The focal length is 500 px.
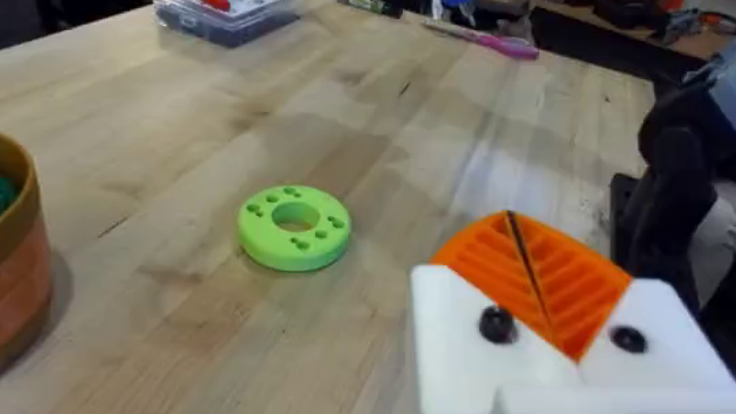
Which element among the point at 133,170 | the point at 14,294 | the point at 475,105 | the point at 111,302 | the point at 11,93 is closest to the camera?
the point at 14,294

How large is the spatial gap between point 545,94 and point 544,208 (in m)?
0.306

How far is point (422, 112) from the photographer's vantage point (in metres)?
0.629

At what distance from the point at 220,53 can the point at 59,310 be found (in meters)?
0.443

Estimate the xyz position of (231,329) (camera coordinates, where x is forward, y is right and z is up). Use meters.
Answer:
(0.334, -0.090, -0.082)

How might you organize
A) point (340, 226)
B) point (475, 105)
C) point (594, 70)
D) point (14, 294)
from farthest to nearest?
point (594, 70) → point (475, 105) → point (340, 226) → point (14, 294)

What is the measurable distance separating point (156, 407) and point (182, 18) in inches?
22.49

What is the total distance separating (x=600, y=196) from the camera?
53.5 cm

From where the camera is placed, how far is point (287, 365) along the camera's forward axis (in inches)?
12.56

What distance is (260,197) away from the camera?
1.374ft

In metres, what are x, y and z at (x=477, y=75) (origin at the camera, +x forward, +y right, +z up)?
(0.758, 0.168, 0.201)

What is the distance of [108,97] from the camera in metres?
0.545

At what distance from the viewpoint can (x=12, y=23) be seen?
2.590 m

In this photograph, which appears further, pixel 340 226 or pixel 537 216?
pixel 537 216

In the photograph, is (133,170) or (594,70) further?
(594,70)

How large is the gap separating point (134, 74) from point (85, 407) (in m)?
0.428

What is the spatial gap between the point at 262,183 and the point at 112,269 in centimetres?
15.0

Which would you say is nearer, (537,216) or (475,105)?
(537,216)

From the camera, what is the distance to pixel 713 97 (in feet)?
1.153

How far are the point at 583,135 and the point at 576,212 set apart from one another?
7.48 inches

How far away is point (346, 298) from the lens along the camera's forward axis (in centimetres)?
36.9

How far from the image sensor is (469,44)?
2.841ft

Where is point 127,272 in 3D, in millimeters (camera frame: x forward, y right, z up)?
(361, -170, -47)
